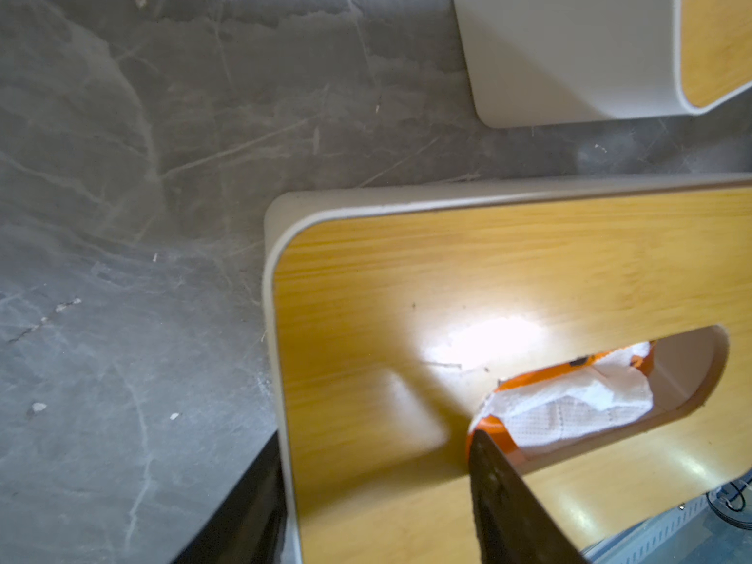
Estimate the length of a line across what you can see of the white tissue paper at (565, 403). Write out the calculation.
Physical size ~ 2.2 cm
Edge pixels: (556, 378), (577, 436)
Apparent size = sqrt((577 - 556)**2 + (436 - 378)**2) = 62 px
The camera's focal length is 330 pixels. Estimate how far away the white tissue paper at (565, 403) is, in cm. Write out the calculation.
Depth = focal length * physical size / apparent size = 330 * 2.2 / 62 = 11.7 cm
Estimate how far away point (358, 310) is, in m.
0.076
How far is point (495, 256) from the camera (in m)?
0.083
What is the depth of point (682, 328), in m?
0.112
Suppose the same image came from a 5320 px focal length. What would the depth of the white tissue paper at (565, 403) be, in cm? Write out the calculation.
Depth = focal length * physical size / apparent size = 5320 * 2.2 / 62 = 188.8 cm
